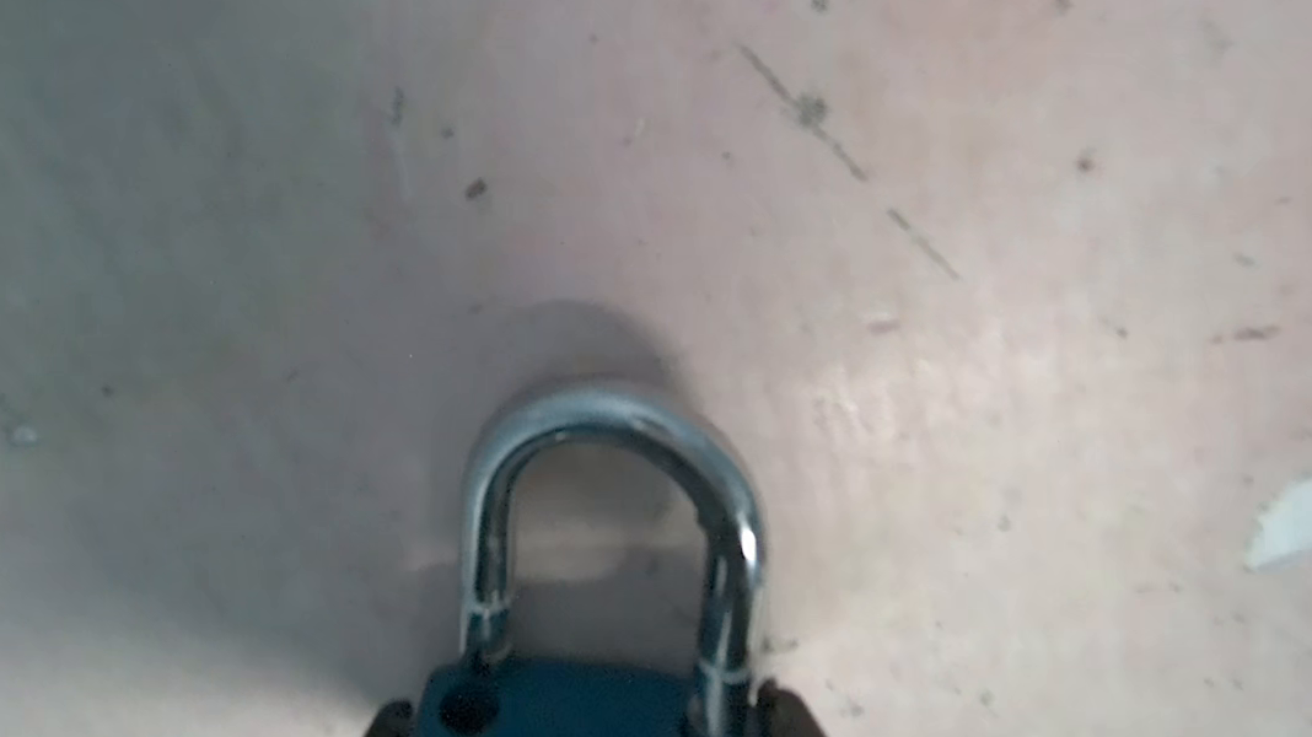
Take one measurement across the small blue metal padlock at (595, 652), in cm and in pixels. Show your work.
Real size ≈ 3.1 cm
Endpoints: (462, 652), (751, 652)
Size in pixels = 751 - 462 = 289 px
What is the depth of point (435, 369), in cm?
8.5
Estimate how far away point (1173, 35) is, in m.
0.07
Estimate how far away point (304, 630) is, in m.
0.10
